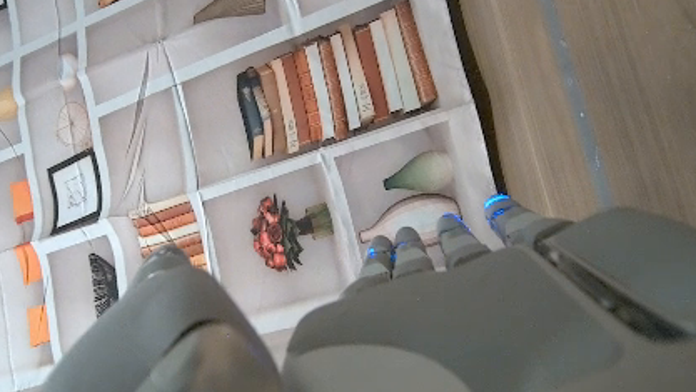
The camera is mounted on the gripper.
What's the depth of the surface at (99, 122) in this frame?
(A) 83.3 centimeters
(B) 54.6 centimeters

(B) 54.6 centimeters

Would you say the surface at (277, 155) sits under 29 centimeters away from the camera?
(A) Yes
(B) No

(B) No

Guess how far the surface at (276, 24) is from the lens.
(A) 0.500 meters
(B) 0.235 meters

(A) 0.500 meters

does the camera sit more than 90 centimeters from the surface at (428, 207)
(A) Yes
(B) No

(B) No

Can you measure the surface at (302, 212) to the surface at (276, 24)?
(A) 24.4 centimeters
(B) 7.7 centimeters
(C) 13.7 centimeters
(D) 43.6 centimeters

(A) 24.4 centimeters

